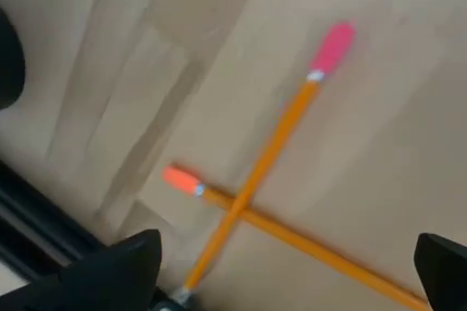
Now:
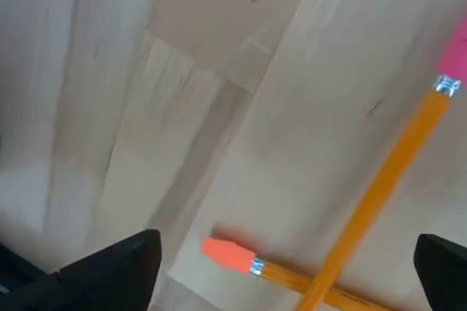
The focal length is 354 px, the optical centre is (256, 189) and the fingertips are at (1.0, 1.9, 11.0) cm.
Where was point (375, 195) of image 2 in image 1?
[275, 146]
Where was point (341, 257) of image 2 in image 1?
[254, 185]
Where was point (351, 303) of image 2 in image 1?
[259, 220]
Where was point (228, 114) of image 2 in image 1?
[189, 83]
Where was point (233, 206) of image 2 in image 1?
[187, 145]
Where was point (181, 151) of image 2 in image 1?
[156, 105]
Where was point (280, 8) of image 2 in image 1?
[227, 20]
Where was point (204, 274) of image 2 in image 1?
[162, 195]
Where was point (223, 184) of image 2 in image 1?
[182, 129]
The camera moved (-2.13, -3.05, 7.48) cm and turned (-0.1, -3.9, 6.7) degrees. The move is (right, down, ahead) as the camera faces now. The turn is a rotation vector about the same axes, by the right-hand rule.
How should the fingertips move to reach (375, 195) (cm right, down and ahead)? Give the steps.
In image 1: (275, 146)
Lens distortion: small
With the camera's turn undone = (275, 146) rotated by (0.1, 3.9, -6.7) degrees = (294, 142)
Shift in x = 294 - 375 = -81 px
Pixels from centre = 294 - 256 = 38 px
Depth = (focal length × move right - pixels from centre × move ahead) / shift = (354 × (-2.13) - 38 × 7.48) / (-81) = (-754.02 - 284.24) / (-81) = -1038.26 / (-81) = 12.8 cm
Right of the camera = (x - centre x) × depth / focal length = (375 - 256) × 12.8 / 354 = 4.3 cm
Down from the camera = (y - centre y) × depth / focal length = (195 - 189) × 12.8 / 354 = 0.2 cm
Offset = (right, down, depth) - fingertips = (4.3, 0.2, 12.8) - (1.0, 1.9, 11.0) = (3.3, -1.7, 1.8) cm
Between the fingers? no
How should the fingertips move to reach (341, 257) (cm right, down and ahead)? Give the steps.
In image 1: (254, 185)
Lens distortion: small
With the camera's turn undone = (254, 185) rotated by (0.1, 3.9, -6.7) degrees = (278, 183)
Shift in y = 183 - 257 = -74 px
Pixels from centre = 183 - 189 = -6 px
Depth = (focal length × move down - pixels from centre × move ahead) / shift = (354 × (-3.05) - (-6) × 7.48) / (-74) = (-1079.7 - (-44.88)) / (-74) = -1034.82 / (-74) = 14.0 cm
Right of the camera = (x - centre x) × depth / focal length = (341 - 256) × 14.0 / 354 = 3.4 cm
Down from the camera = (y - centre y) × depth / focal length = (257 - 189) × 14.0 / 354 = 2.7 cm
Offset = (right, down, depth) - fingertips = (3.4, 2.7, 14.0) - (1.0, 1.9, 11.0) = (2.4, 0.8, 3.0) cm
Between the fingers? no
